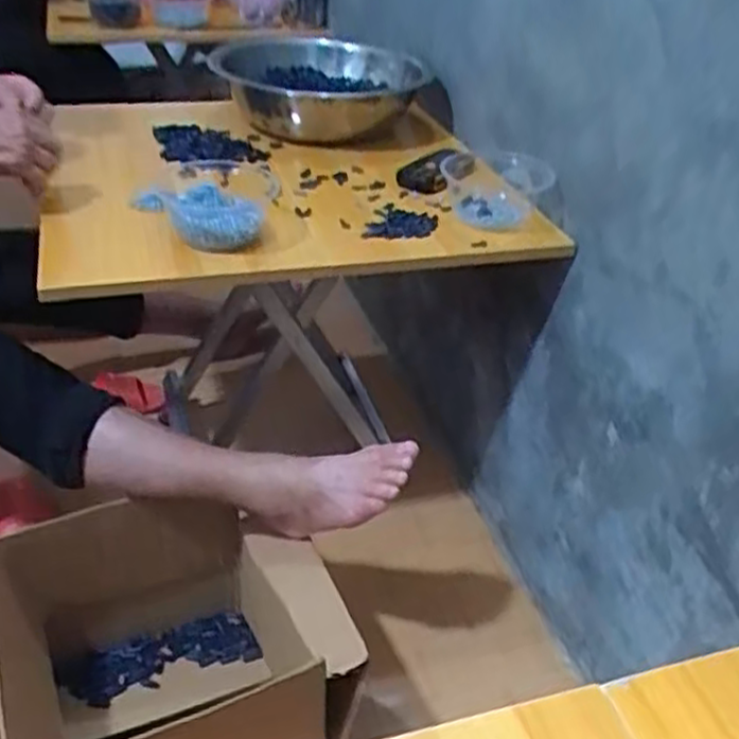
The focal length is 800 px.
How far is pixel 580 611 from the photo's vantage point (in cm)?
100.8

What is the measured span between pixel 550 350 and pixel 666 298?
23.9 centimetres

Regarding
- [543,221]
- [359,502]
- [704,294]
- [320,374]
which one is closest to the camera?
[704,294]

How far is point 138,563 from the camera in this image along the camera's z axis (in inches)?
36.59

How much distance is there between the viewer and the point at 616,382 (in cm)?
88.9

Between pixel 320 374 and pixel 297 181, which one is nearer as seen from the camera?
pixel 297 181

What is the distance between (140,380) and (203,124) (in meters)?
0.490

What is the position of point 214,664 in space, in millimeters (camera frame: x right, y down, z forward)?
(-193, 368, 996)

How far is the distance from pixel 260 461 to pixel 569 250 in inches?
17.48

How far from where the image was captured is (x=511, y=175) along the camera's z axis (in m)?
1.039

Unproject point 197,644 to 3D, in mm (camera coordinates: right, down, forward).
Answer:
(-220, 351, 1019)

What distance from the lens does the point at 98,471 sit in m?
0.875

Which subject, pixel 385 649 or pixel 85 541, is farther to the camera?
pixel 385 649

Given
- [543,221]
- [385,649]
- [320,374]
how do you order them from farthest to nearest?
[320,374], [385,649], [543,221]

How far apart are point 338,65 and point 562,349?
2.079 feet

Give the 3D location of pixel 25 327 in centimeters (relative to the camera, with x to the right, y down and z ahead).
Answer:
(-55.9, -6.9, 130.1)

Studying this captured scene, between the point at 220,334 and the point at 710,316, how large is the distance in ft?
2.870

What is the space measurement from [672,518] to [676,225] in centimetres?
30.1

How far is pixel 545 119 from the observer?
39.12 inches

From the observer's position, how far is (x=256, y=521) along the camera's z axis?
92.9 cm

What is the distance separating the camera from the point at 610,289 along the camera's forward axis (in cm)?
90.2

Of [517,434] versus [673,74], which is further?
[517,434]

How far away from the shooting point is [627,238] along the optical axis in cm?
85.5
